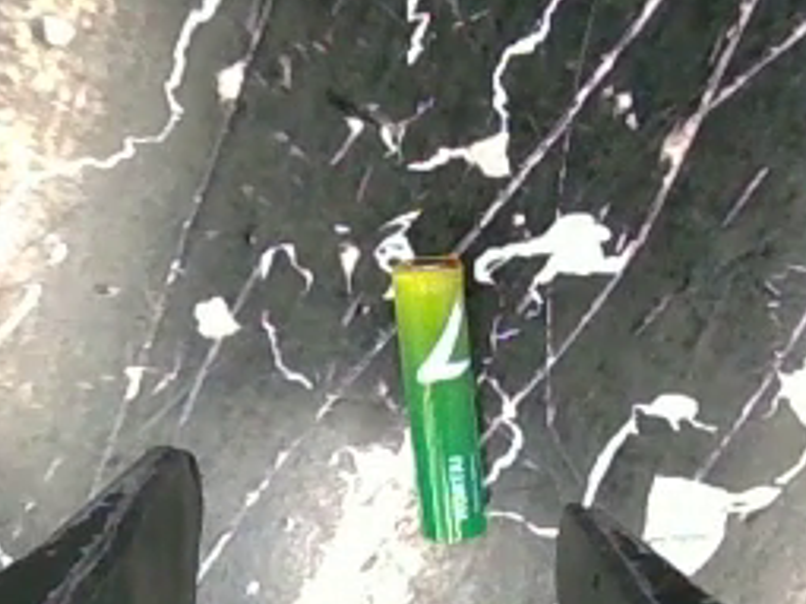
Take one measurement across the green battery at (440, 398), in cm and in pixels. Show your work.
Actual size ≈ 4.2 cm
Endpoints: (426, 262), (455, 539)
Apparent size = √((455 - 426)² + (539 - 262)²) = 279 px
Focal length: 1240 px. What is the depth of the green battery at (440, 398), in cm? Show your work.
Distance from the camera = focal length · actual size / apparent size = 1240 · 4.2 / 279 = 18.7 cm
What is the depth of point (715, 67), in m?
0.175
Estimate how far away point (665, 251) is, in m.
0.183
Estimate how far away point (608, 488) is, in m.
0.195
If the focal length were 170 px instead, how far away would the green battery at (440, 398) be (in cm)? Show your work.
Distance from the camera = focal length · actual size / apparent size = 170 · 4.2 / 279 = 2.6 cm
